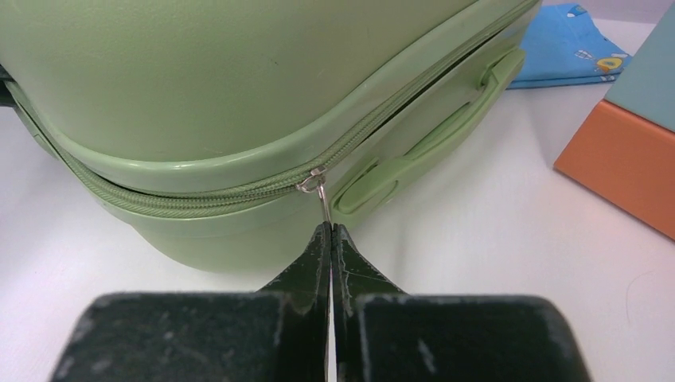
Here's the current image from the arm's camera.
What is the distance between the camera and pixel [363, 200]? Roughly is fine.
That's 202 mm.
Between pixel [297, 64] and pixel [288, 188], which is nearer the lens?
That would be pixel [297, 64].
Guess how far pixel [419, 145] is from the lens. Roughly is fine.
Looks like 236 mm.
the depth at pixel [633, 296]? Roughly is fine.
It's roughly 237 mm from the lens.
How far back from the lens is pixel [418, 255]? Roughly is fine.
It's 258 mm away.
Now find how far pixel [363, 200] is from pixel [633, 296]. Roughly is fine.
~205 mm
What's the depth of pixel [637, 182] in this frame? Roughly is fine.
It's about 254 mm away.
